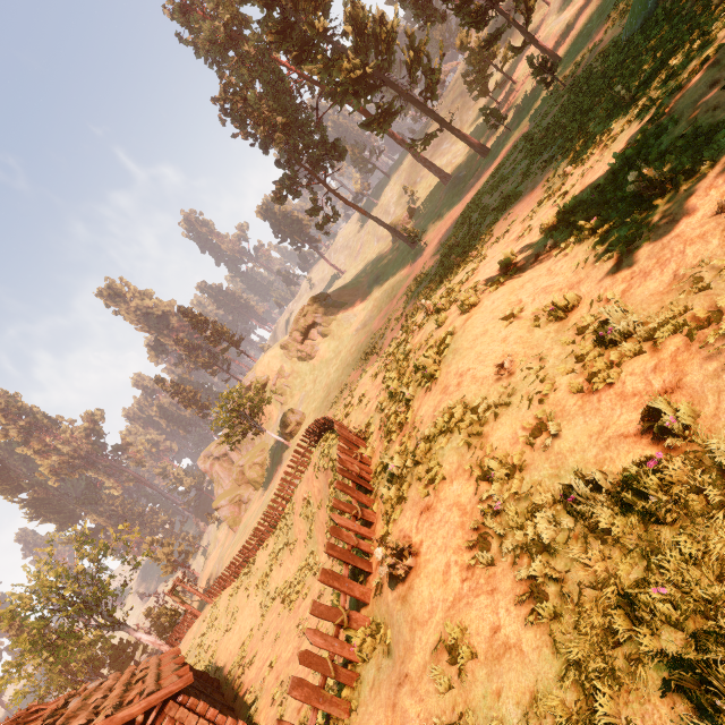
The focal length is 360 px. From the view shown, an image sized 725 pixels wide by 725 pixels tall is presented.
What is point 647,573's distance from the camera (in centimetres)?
374

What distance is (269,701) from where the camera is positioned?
1364 cm

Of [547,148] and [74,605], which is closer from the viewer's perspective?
[547,148]

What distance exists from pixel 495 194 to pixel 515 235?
12.4 metres

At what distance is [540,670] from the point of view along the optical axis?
156 inches

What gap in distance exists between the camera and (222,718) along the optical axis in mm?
12156

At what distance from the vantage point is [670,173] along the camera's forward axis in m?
7.13

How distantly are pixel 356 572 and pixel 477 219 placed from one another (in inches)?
926

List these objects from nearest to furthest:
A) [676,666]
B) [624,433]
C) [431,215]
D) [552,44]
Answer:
[676,666], [624,433], [552,44], [431,215]

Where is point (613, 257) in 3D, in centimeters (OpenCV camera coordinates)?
(524, -219, 757)

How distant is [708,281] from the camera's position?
16.8 feet

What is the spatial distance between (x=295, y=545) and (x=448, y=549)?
1865cm

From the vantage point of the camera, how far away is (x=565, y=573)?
437 cm

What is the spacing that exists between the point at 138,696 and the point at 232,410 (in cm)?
3166

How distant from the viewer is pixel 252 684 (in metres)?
16.3

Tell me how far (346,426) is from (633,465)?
1229 centimetres

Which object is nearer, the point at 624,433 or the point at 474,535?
the point at 624,433

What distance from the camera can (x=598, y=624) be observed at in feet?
12.3

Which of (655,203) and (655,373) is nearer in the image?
(655,373)

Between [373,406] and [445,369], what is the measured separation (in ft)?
21.4

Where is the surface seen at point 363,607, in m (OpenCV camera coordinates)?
(0.01, 5.54, 8.20)

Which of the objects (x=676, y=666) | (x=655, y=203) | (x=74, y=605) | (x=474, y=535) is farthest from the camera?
(x=74, y=605)

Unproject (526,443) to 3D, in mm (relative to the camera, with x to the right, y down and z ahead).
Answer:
(2729, 1350, 6043)
